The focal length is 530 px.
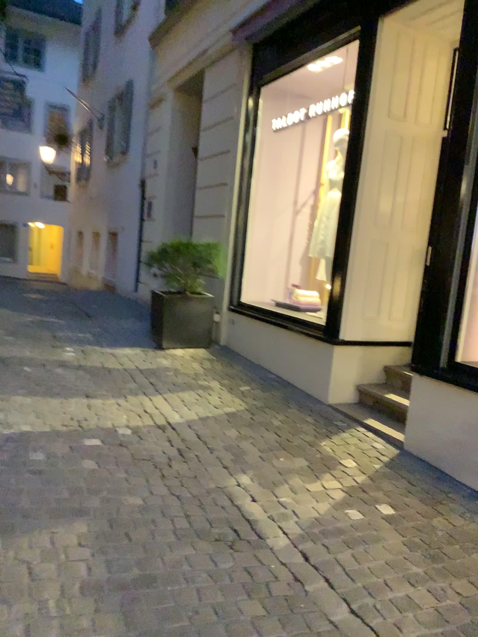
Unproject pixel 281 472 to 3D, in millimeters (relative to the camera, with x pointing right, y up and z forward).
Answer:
(256, -954, 3121)

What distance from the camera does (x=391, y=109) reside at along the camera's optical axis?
4363 mm

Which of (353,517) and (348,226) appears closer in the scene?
(353,517)

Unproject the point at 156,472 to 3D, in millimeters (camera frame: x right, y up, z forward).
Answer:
(-449, -892, 2916)

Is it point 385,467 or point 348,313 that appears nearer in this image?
point 385,467

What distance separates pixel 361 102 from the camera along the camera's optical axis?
167 inches

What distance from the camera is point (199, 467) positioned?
3076 mm

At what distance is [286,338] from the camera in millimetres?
4926

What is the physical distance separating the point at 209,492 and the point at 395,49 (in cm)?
371

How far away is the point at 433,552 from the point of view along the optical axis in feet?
8.02

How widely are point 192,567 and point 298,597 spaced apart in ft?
1.44

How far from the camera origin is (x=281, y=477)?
3061mm

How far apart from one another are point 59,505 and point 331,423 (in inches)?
86.3

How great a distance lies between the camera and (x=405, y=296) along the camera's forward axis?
4.77 metres

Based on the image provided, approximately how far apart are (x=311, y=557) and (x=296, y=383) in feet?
7.93

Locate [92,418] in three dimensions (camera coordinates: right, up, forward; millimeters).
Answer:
(-980, -715, 3543)

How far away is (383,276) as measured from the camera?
4578 millimetres

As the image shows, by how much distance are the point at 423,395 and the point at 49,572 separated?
2.47m

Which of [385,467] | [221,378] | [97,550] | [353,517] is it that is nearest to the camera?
[97,550]

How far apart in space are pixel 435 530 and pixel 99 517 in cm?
164

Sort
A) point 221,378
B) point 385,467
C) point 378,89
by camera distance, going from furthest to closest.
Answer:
point 221,378
point 378,89
point 385,467

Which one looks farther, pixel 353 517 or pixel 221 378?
pixel 221 378

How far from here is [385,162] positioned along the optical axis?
4402 mm
